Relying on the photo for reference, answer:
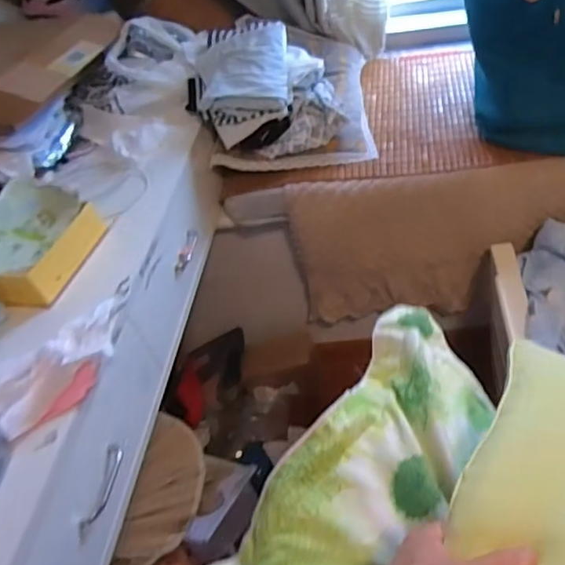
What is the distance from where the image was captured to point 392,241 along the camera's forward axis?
124.2 centimetres

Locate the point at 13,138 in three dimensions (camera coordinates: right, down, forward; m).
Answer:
(-0.449, -0.263, 1.058)

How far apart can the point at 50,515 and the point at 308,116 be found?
786 millimetres

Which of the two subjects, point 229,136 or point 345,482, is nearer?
point 345,482

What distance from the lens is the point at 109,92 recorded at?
3.842 ft

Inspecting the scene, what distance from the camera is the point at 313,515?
0.51 metres

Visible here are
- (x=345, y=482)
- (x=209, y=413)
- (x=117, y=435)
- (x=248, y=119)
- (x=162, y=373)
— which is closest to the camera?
(x=345, y=482)

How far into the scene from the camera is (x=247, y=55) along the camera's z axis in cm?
113.6

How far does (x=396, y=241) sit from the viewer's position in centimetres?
124.1

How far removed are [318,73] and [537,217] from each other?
575mm

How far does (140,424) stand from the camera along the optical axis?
0.94 metres

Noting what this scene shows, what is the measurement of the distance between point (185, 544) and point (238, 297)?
1.757ft

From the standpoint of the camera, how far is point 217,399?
152.4 centimetres

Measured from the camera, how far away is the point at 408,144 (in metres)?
1.18

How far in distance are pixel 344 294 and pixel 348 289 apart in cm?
2.1

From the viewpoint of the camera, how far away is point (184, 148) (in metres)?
1.16

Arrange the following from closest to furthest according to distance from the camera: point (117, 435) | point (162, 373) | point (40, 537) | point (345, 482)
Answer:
point (345, 482)
point (40, 537)
point (117, 435)
point (162, 373)

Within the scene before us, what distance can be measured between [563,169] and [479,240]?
0.825 feet

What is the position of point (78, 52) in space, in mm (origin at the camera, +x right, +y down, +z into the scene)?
(-368, -439, 1086)

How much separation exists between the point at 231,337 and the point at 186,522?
42.3cm

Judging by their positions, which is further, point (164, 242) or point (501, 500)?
point (164, 242)

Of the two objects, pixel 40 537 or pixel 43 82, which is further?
pixel 43 82

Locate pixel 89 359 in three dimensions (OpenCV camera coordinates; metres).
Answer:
(-0.234, 0.088, 0.816)
